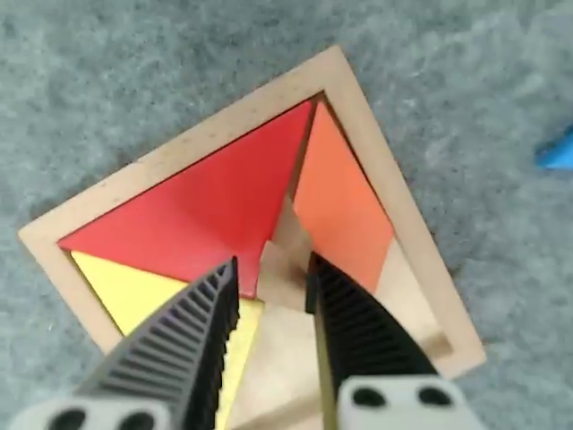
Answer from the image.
(1) I'd like to know the distance between pixel (379, 134) and the tray at (179, 143). Give it in metres.
Solution: around 0.06 m
(2) What is the distance between pixel (213, 149) and pixel (246, 151), measured point to point in metres?
Solution: around 0.01 m
(3) camera to the tray at (179, 143) distance pls
Give it in metres.
Solution: around 0.13 m
(4) which is nearer, pixel (246, 151) or pixel (59, 320)
Solution: pixel (246, 151)
(5) the depth at pixel (379, 134) in metres?
Solution: around 0.13 m
(6) distance from camera to pixel (170, 329) in metres?
Solution: around 0.09 m
(7) the depth at pixel (38, 176) in metres?
Solution: around 0.14 m
